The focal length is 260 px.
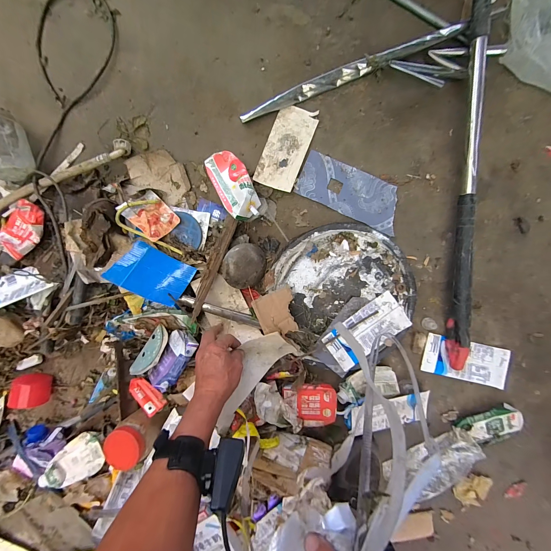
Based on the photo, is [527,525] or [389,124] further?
[527,525]

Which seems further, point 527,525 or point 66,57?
point 527,525

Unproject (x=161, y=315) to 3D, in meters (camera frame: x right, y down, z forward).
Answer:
(-0.212, 0.074, 0.477)

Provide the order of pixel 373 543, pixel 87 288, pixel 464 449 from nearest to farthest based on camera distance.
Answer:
pixel 373 543
pixel 87 288
pixel 464 449

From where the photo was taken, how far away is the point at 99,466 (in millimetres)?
552

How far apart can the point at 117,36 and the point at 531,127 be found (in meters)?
0.84

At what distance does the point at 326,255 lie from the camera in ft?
1.70

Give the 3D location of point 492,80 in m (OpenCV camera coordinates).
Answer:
(0.422, -0.381, 0.498)

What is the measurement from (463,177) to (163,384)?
2.218 feet

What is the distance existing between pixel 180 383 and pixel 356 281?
40.3cm

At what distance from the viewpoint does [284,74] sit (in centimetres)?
51.2

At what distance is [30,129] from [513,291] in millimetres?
1057

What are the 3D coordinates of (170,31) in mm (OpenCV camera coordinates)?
(-206, -480, 503)

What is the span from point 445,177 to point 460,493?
67.4cm

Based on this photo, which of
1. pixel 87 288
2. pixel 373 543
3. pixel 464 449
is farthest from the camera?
pixel 464 449

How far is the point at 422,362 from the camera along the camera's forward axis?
0.55m

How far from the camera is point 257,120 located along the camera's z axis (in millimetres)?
515

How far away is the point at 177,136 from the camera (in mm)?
522

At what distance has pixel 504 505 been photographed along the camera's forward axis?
0.57 m

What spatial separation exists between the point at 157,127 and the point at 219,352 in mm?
468

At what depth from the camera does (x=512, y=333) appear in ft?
1.78

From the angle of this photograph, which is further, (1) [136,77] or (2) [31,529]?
(2) [31,529]

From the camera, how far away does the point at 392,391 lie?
1.727 feet
